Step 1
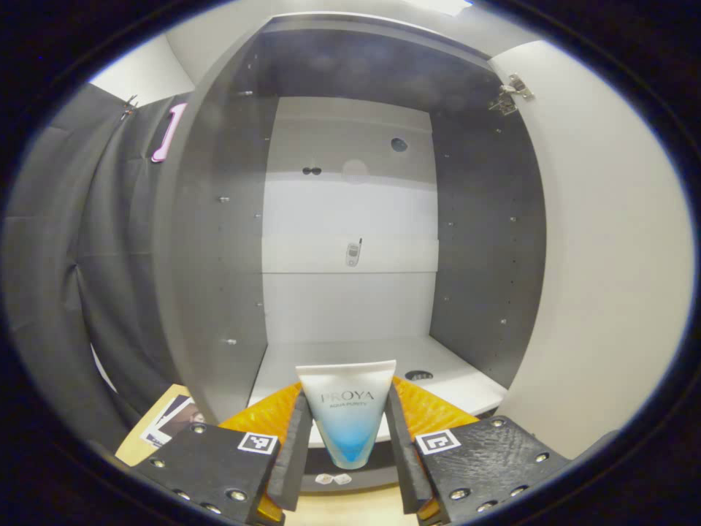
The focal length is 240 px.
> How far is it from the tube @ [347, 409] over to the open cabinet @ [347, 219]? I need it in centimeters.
33.4 centimeters.
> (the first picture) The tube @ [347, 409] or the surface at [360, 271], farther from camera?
The surface at [360, 271].
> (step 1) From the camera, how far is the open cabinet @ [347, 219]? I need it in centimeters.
39.1 centimeters.
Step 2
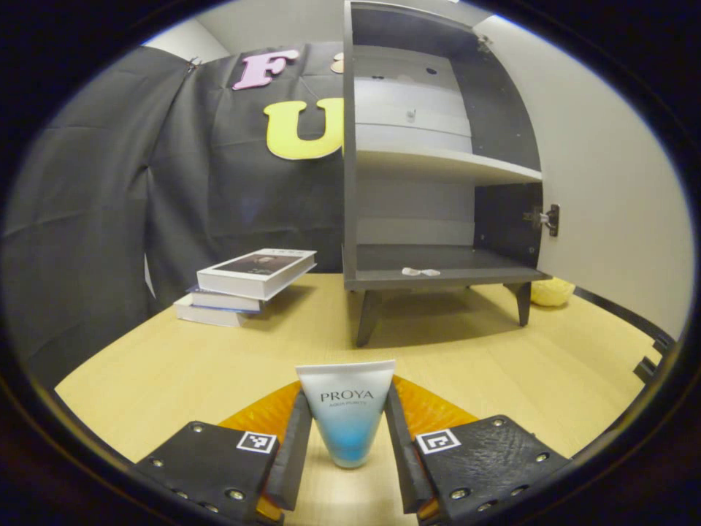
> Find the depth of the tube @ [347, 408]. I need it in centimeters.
10.3 centimeters.
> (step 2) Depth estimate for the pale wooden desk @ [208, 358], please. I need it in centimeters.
28.9 centimeters.
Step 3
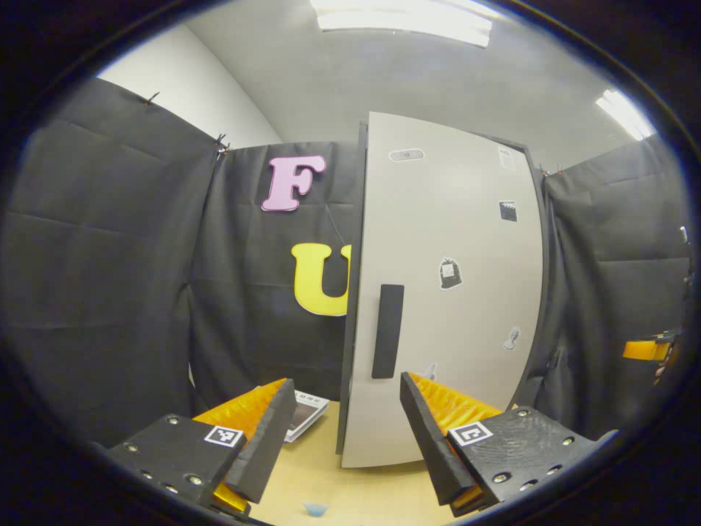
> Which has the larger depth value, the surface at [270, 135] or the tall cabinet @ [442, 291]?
The surface at [270, 135].
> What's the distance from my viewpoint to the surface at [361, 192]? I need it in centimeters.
35.6 centimeters.
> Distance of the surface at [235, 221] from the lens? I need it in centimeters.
103.0 centimeters.
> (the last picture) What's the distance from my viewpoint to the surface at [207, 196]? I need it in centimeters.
104.0 centimeters.
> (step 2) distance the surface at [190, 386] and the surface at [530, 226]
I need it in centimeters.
60.9 centimeters.
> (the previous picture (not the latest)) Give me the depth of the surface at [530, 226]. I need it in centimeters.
32.0 centimeters.
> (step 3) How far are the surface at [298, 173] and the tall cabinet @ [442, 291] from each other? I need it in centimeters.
102.0 centimeters.
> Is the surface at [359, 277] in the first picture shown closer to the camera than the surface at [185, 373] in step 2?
No.
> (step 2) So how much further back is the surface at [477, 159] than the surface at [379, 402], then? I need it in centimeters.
15.6 centimeters.
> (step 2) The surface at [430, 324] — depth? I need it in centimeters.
39.7 centimeters.
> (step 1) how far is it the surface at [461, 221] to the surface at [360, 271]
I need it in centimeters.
20.1 centimeters.
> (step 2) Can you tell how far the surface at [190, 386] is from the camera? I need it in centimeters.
21.9 centimeters.
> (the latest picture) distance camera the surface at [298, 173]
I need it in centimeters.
108.5 centimeters.
